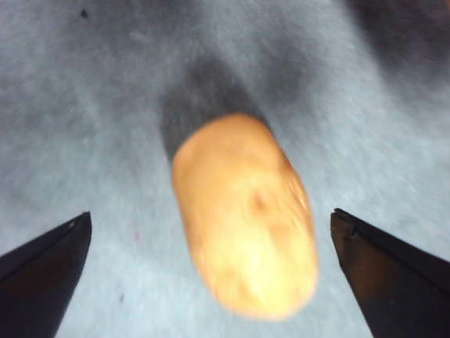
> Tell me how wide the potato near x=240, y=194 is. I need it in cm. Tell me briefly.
From the image, the width of the potato near x=240, y=194 is estimated at 5.2 cm.
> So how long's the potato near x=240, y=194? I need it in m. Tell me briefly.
The overall length of the potato near x=240, y=194 works out to 0.083 m.
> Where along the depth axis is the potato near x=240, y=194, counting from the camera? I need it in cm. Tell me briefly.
The potato near x=240, y=194 has a depth from the camera of 13.6 cm.
